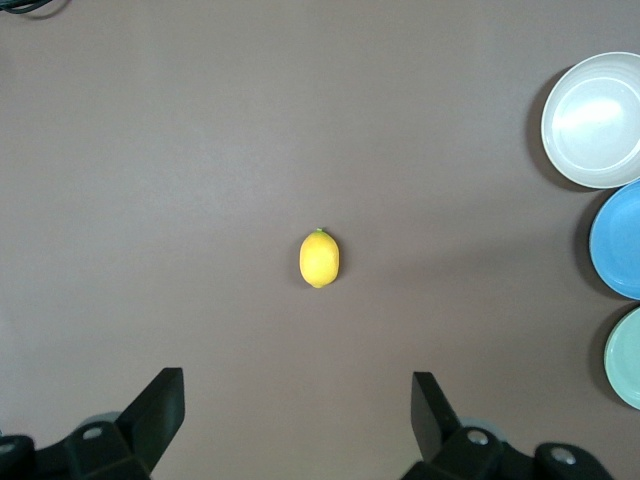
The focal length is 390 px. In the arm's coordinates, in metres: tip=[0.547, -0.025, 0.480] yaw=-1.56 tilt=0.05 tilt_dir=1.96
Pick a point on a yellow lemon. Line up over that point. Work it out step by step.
Yellow lemon: pixel (321, 259)
Spot straight below the gripper: (329, 255)
Error right in the picture ~ -0.012 m
Error up in the picture ~ -0.006 m
Picture right, in the arm's axes = (cos(yaw), sin(yaw)) = (cos(-1.56), sin(-1.56)) = (0.011, -1.000)
Picture up, in the arm's axes = (-sin(yaw), cos(yaw)) = (1.000, 0.011)
Move = error right * picture right + error up * picture up = -0.012 * (0.011, -1.000) + (-0.006) * (1.000, 0.011) = (-0.006, 0.012) m
New position = tip + move = (0.547, -0.025) + (-0.006, 0.012) = (0.541, -0.013) m
Length of the move = sqrt((-0.006)**2 + 0.012**2) = 0.013 m
Lined up to begin with (within 0.02 m)? 0.013 < 0.02, so yes
